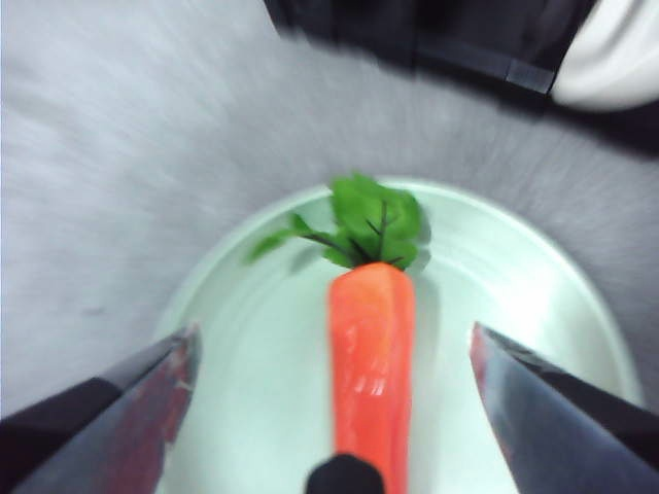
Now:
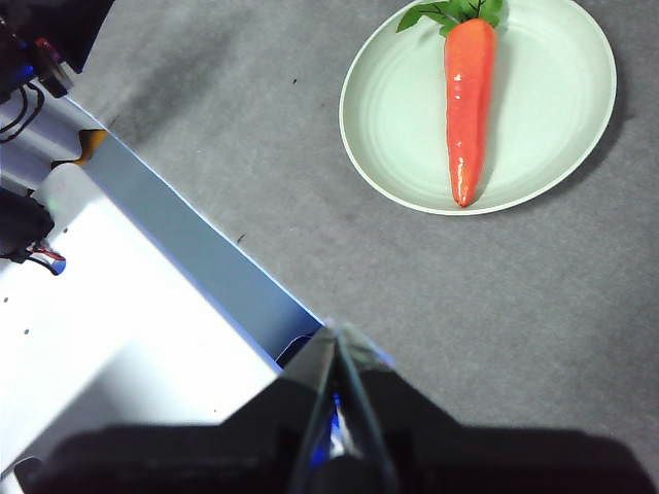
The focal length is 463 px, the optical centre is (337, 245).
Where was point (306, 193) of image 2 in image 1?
out of view
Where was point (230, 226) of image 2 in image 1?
out of view
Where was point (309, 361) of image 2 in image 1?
on the gripper
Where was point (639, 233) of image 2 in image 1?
out of view
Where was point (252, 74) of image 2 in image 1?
[23, 295]
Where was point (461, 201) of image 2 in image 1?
out of view
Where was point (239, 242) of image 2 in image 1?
out of view
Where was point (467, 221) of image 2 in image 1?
out of view
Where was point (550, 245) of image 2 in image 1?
out of view
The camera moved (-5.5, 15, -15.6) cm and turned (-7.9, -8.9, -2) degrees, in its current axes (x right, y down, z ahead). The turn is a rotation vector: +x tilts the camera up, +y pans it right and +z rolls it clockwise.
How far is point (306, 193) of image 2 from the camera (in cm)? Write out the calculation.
Match in image 1: out of view, so can't triangulate
Estimated depth ~ 39.4 cm
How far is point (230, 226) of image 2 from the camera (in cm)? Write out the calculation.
Match in image 1: out of view, so can't triangulate
Estimated depth ~ 40.8 cm
